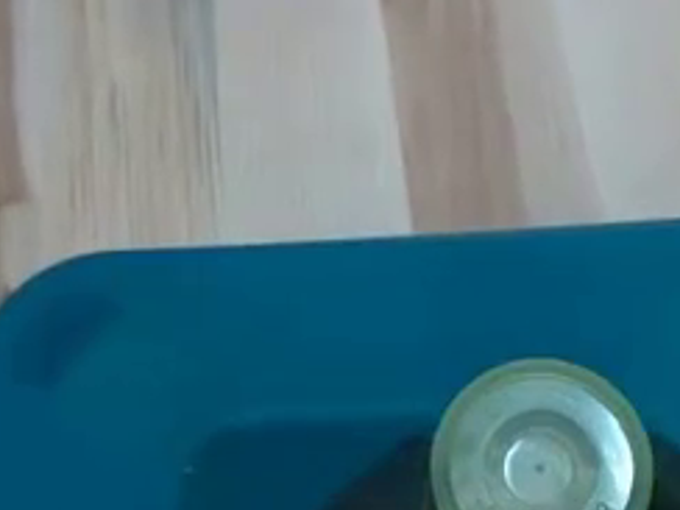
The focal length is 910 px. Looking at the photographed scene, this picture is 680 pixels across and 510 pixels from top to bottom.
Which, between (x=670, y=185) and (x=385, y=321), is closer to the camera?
(x=385, y=321)

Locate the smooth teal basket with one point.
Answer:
[107, 422]

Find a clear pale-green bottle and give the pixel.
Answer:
(539, 472)

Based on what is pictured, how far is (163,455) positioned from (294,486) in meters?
0.03

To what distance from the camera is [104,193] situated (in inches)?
8.98

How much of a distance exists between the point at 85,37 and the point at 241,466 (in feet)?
0.41

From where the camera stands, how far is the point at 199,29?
245mm

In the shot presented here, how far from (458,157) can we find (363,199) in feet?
0.08

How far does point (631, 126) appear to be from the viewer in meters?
0.21

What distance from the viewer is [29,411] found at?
0.15 metres

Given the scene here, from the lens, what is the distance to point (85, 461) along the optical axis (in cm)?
16.0

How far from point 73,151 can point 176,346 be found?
93 mm

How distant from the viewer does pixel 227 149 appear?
0.750 ft

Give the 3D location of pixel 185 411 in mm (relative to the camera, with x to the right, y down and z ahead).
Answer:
(-30, 31, 184)

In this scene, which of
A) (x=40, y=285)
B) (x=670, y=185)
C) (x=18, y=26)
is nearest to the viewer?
(x=40, y=285)

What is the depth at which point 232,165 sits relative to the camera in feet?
0.74

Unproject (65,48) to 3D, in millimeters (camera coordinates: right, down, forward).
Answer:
(-70, -53, 249)

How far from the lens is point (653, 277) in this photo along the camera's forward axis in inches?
5.42

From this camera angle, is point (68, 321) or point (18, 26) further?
point (18, 26)
